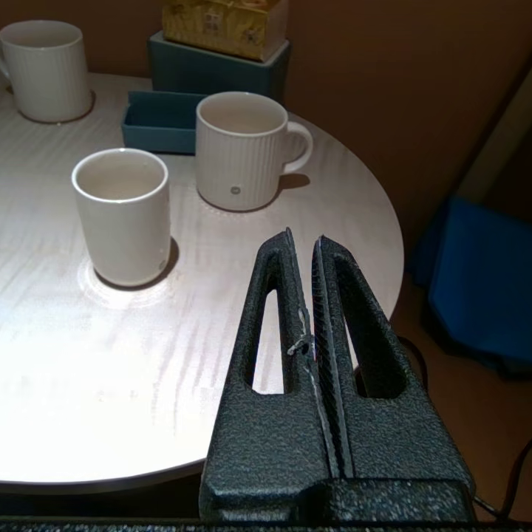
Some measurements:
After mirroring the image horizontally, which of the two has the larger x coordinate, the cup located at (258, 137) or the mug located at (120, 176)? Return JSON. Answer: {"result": "the mug"}
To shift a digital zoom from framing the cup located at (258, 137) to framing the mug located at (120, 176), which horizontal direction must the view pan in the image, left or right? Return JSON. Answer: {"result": "left"}
